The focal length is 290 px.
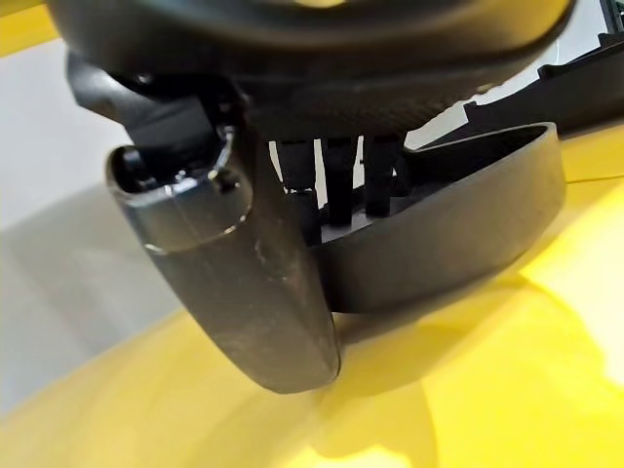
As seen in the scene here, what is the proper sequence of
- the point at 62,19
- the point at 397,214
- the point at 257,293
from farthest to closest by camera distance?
the point at 397,214
the point at 257,293
the point at 62,19

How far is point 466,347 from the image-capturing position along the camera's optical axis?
0.096m

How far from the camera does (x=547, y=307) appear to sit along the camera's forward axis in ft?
0.311

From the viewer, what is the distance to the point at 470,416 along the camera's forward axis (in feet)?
0.253

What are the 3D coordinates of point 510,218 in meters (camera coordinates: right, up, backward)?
(0.068, 0.009, -0.100)

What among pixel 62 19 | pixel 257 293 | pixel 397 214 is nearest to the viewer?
pixel 62 19

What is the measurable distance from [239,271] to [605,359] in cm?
9.3

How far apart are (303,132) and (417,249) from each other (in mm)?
52

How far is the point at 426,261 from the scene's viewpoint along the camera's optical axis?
0.096m

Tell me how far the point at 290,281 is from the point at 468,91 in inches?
2.01

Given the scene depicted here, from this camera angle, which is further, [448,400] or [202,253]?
[448,400]

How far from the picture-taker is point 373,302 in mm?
100

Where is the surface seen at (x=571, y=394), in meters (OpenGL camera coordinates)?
(0.062, -0.036, -0.070)

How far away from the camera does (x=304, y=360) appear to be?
0.080m

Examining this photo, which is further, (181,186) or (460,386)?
(460,386)

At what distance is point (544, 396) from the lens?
7.2 centimetres

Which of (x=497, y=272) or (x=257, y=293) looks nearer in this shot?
(x=257, y=293)

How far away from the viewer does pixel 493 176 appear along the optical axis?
0.094 m

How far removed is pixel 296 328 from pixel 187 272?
30 mm

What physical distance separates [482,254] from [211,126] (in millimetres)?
93

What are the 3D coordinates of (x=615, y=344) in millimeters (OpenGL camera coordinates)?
(79, -26, -75)

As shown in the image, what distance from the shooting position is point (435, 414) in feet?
0.269

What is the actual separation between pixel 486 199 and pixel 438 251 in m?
0.022
